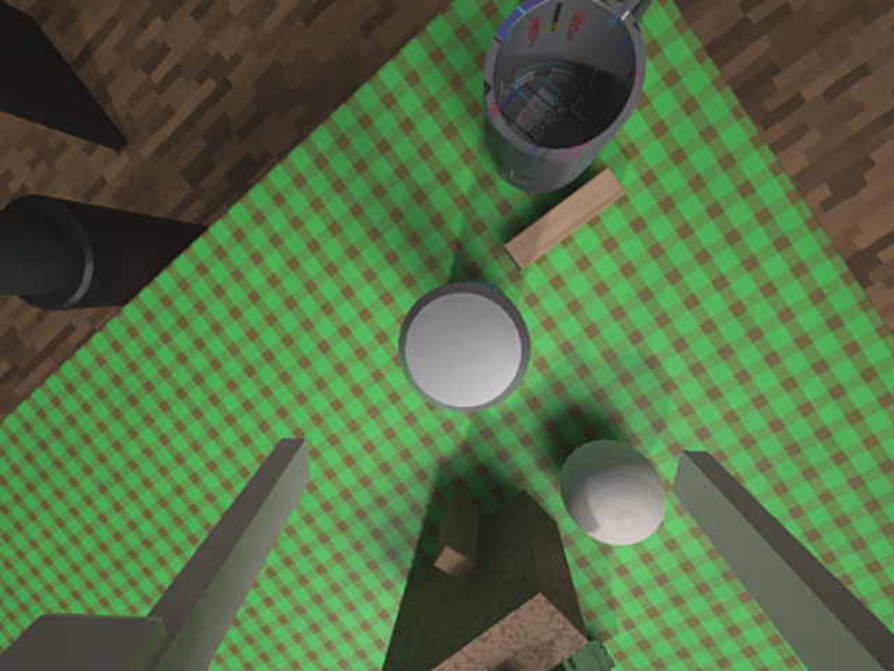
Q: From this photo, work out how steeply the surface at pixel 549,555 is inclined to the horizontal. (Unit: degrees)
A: 90
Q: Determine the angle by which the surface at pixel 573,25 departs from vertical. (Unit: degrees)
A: 0
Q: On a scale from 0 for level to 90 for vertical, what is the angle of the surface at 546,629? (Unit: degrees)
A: 0
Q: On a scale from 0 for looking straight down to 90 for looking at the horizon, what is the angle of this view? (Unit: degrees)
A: 11
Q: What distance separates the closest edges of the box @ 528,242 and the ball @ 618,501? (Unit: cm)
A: 12.7
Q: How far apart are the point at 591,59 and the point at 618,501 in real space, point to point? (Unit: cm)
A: 25.2
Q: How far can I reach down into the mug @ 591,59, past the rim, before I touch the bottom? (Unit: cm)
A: 6.9
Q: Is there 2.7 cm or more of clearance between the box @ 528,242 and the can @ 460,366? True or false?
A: False.
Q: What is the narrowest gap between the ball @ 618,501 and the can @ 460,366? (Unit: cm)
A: 8.7
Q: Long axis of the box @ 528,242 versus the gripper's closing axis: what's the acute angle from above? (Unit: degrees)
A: 38
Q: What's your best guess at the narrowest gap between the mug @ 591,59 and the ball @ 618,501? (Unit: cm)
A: 17.2
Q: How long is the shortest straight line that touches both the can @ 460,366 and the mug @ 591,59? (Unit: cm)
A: 6.6
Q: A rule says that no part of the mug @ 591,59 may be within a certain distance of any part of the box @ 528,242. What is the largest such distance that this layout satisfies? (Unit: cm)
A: 0.7
